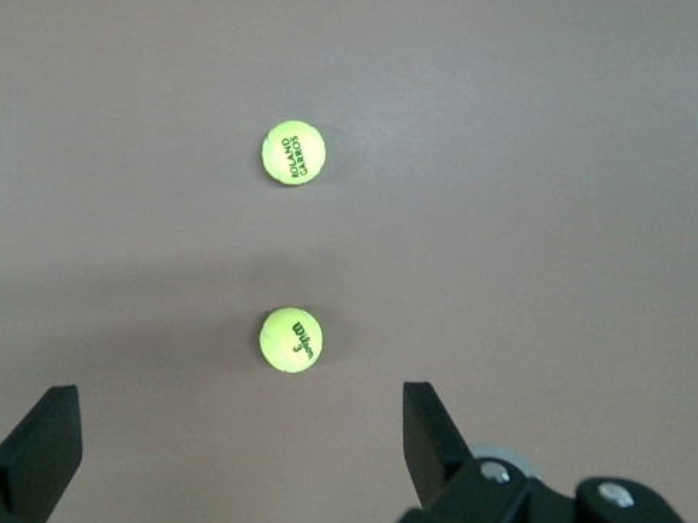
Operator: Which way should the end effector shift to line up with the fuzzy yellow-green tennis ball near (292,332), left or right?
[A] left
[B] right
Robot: B
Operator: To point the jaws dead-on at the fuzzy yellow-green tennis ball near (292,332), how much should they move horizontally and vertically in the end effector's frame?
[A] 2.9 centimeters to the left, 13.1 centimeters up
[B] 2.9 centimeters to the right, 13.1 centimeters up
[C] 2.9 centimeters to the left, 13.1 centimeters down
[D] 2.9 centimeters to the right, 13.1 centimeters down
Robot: D
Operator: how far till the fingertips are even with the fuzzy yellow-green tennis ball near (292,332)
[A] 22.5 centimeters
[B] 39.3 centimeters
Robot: B
